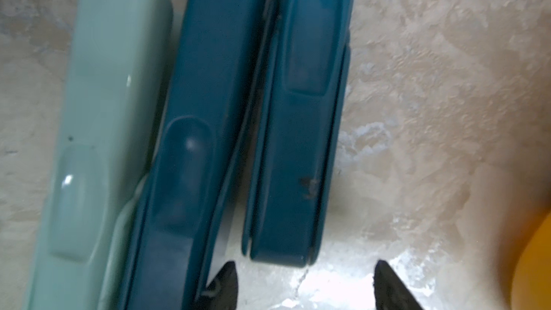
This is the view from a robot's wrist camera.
If the outer teal pliers seen at (309, 127) were knocked directly away from the pale green pliers seen at (105, 95), would it slide toward the left or right edge of the picture?
right
If a robot misplaced the pale green pliers seen at (105, 95) onto the outer teal pliers seen at (309, 127)'s location, which direction in the image fixes it, left or right?
left
